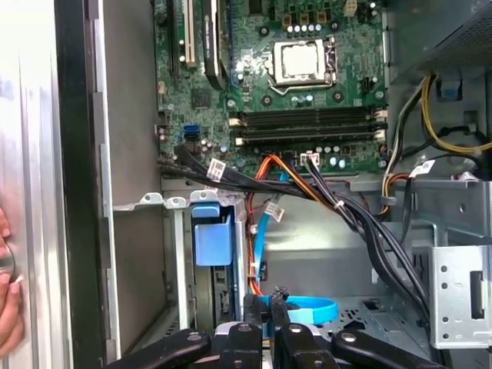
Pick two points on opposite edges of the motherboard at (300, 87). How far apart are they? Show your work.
True size ~ 24.4 cm
Edges: (157, 87), (384, 87)
Size in the image = 384 - 157 = 227 px
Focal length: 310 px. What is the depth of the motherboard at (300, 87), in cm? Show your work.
Distance from the camera = focal length * true size / size in the image = 310 * 24.4 / 227 = 33.3 cm
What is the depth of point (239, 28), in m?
0.33
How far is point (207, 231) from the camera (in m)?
0.19
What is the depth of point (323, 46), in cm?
32.0
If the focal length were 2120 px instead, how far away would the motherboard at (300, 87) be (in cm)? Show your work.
Distance from the camera = focal length * true size / size in the image = 2120 * 24.4 / 227 = 227.9 cm
